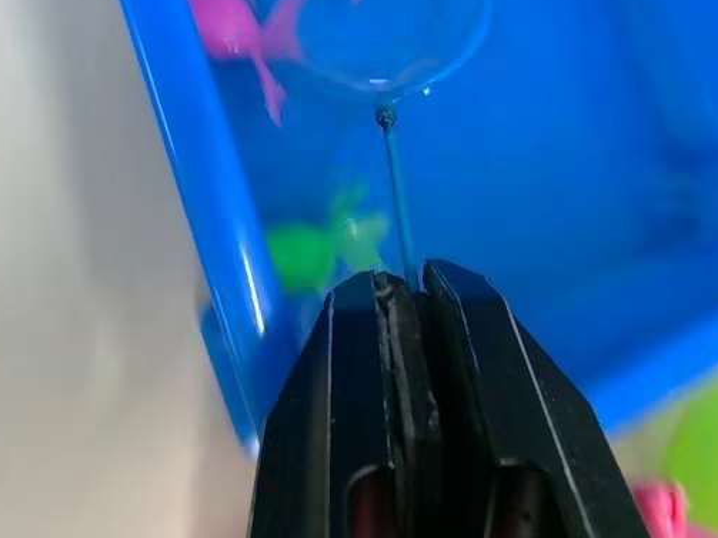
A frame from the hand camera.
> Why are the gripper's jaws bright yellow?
They aren't yellow; they're black.
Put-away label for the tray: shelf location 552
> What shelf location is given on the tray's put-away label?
Shelf location 552
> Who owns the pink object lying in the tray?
Can't tell from the photo.
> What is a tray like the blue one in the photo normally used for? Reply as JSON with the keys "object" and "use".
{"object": "blue tray", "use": "holding small items"}
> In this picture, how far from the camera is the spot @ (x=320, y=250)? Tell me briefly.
About 5.5 inches.
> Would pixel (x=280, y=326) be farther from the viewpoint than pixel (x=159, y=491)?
No
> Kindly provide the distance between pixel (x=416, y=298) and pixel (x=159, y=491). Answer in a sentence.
It comes to 3.7 inches.
